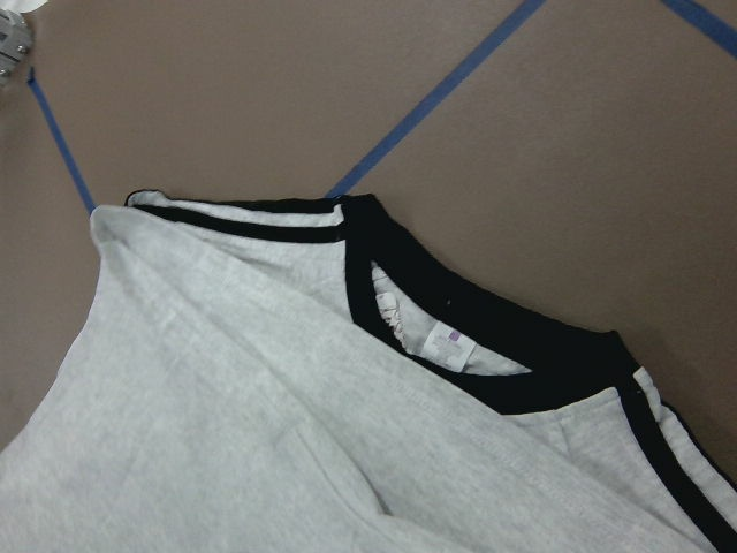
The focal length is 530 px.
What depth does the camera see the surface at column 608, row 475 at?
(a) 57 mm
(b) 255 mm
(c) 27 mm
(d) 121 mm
b
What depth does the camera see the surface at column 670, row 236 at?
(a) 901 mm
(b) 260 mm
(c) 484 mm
b
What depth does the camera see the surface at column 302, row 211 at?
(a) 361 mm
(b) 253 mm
a
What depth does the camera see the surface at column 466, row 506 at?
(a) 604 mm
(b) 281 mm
b
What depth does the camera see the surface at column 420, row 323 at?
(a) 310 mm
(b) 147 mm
a
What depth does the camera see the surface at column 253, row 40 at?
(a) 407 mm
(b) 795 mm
a
